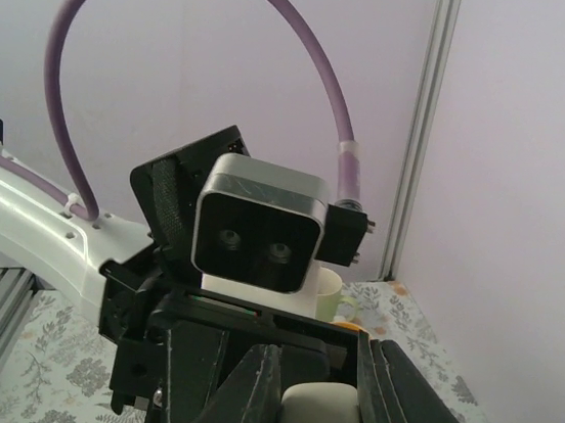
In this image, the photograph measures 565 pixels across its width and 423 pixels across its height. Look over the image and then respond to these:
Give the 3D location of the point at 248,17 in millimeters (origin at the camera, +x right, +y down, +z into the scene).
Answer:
(-54, -315, 718)

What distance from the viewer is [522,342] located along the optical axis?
0.569m

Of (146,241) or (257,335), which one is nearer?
(257,335)

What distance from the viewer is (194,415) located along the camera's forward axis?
140 millimetres

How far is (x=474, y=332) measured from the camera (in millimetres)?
678

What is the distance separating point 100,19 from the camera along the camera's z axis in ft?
2.292

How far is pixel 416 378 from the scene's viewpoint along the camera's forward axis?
0.072 meters

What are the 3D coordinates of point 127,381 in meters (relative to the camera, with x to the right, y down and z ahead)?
(-0.066, 0.073, 0.194)

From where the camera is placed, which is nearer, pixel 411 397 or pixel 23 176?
pixel 411 397

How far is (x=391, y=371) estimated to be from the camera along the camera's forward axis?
75mm

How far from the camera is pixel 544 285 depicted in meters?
0.531

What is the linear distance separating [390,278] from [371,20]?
0.545 metres

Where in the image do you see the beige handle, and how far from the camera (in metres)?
[319, 416], 0.090 metres

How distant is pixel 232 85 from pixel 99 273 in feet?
1.779

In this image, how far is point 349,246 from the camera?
16.0 centimetres

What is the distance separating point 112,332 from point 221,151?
0.151 meters

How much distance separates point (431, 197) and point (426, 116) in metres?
0.154

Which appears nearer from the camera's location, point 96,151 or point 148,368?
point 148,368
